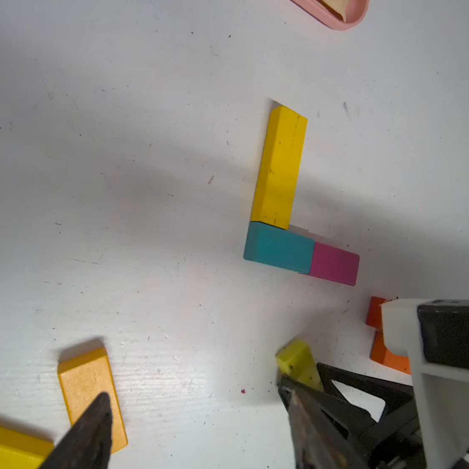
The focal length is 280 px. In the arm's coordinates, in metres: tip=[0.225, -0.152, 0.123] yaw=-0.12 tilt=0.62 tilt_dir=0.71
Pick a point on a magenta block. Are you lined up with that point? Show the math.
Magenta block: at (334, 263)
Spot straight below the gripper: (128, 318)
Offset right in the picture ≈ 0.178 m
Offset up in the picture ≈ 0.029 m
Picture right, in the arm's axes = (cos(yaw), sin(yaw)) = (cos(-0.12), sin(-0.12)) = (0.993, -0.120)
Picture up, in the arm's axes = (-sin(yaw), cos(yaw)) = (0.120, 0.993)
Move = offset right · picture right + offset up · picture up = 0.178 · (0.993, -0.120) + 0.029 · (0.120, 0.993) = (0.180, 0.007) m
Goal = tip + move = (0.225, -0.152) + (0.180, 0.007) = (0.405, -0.145) m
Length of the move = √(0.180² + 0.007²) = 0.180 m
Lined up (within 0.02 m)? 0.180 ≥ 0.02, so no
